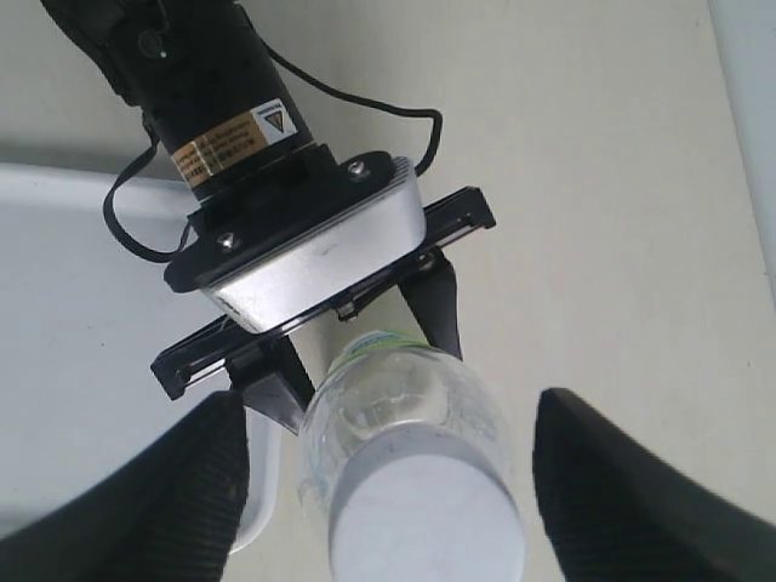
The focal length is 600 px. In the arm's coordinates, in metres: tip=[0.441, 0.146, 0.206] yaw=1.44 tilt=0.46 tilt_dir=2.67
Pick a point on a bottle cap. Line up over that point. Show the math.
Bottle cap: at (424, 523)
Going straight down, the gripper lands at: (391, 431)
Gap right in the picture ≈ 0.005 m
Gap up in the picture ≈ -0.015 m
Picture right, in the arm's axes = (cos(yaw), sin(yaw)) = (cos(1.44), sin(1.44)) = (0.130, 0.991)
Picture up, in the arm's axes = (-sin(yaw), cos(yaw)) = (-0.991, 0.130)
Move = gap right · picture right + gap up · picture up = 0.005 · (0.130, 0.991) + (-0.015) · (-0.991, 0.130) = (0.016, 0.003) m
Target = tip + move = (0.441, 0.146) + (0.016, 0.003) = (0.457, 0.149) m
Distance to move = √(0.016² + 0.003²) = 0.016 m
Lined up already (within 0.02 m)? 0.016 < 0.02, so yes
